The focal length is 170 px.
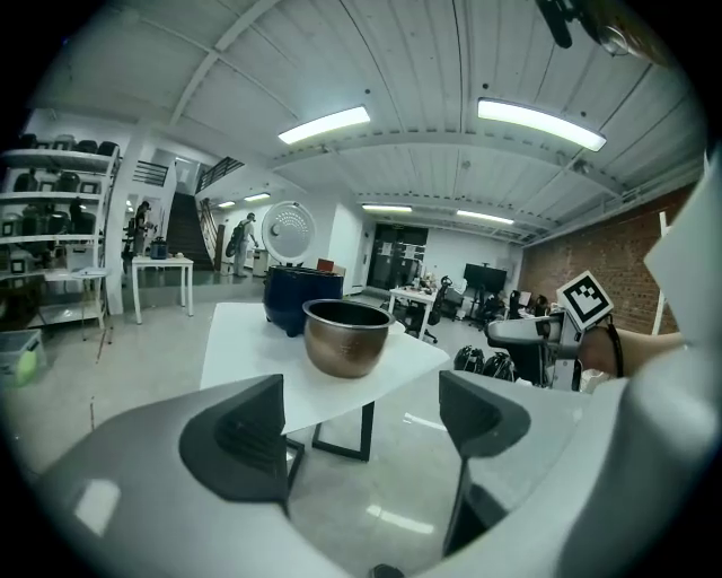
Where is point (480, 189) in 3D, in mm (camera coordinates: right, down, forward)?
(2177, -1921, 2534)

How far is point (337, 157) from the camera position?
7.787 feet

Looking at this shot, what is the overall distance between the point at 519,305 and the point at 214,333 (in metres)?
4.449

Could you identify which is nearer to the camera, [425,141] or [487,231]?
[425,141]

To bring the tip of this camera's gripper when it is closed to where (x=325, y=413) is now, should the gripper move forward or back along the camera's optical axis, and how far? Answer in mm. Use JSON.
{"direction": "forward", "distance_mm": 148}

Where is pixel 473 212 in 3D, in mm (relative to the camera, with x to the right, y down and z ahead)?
(2360, -1701, 3104)

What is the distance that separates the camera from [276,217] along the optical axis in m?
0.604

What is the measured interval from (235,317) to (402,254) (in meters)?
4.837

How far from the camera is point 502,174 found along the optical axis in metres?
1.891

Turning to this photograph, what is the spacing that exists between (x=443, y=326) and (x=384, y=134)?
12.221 feet

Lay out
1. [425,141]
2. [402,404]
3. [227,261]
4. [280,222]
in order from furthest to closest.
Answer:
1. [227,261]
2. [425,141]
3. [402,404]
4. [280,222]

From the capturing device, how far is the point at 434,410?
116.8 cm

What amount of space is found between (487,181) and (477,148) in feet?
3.420

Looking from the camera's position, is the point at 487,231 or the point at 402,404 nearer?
the point at 402,404

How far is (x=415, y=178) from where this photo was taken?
2858 millimetres

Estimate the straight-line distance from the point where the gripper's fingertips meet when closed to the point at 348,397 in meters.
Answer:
0.256

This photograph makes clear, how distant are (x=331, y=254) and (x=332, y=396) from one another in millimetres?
3770

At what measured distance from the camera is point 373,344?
1.175 ft

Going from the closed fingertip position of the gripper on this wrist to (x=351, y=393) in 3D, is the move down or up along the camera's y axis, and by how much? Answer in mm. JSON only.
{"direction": "down", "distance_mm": 157}

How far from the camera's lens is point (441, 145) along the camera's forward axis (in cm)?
160.5

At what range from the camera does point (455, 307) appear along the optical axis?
4.371 meters

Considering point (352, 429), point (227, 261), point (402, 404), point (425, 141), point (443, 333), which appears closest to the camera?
point (352, 429)

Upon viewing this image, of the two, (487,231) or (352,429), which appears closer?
(352,429)

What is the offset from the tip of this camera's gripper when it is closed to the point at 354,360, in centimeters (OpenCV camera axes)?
(-2.6, 9.2, 23.6)

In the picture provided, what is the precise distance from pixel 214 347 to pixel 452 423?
0.520 metres

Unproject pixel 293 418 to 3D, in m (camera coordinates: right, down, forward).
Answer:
(-0.114, 0.209, 0.233)

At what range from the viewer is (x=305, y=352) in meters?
0.442
